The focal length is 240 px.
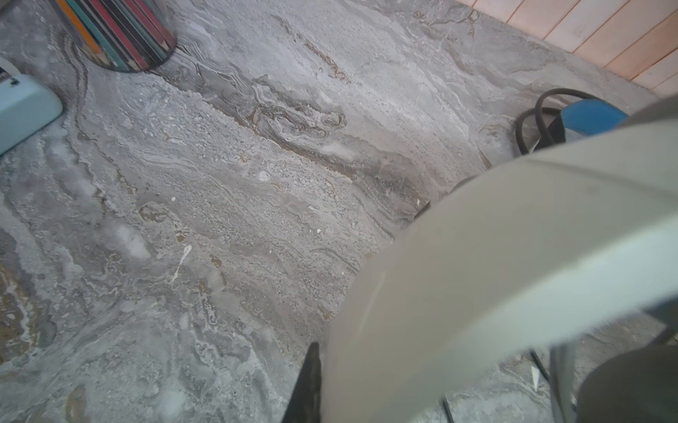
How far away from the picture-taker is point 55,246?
16.8 cm

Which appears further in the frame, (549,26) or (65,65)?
(549,26)

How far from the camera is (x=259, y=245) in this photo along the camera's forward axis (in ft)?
0.67

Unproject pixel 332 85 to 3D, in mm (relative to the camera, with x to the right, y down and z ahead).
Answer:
(-8, -136, 280)

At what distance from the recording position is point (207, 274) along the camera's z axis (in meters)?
0.19

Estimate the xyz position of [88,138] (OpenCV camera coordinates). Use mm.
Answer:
(-214, -59, 198)

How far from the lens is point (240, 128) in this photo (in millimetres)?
235

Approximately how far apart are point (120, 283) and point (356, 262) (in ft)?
0.60

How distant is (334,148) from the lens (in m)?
0.25

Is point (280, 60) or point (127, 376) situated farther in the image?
point (280, 60)

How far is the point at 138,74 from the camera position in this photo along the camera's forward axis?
227 millimetres

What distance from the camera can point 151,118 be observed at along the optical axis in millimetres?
216

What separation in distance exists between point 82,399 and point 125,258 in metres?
0.09

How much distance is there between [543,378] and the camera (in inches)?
8.92

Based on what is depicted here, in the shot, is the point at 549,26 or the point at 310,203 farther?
the point at 549,26

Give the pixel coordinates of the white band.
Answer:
(458, 275)

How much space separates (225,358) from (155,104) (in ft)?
0.72

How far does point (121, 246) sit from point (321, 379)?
0.20 meters
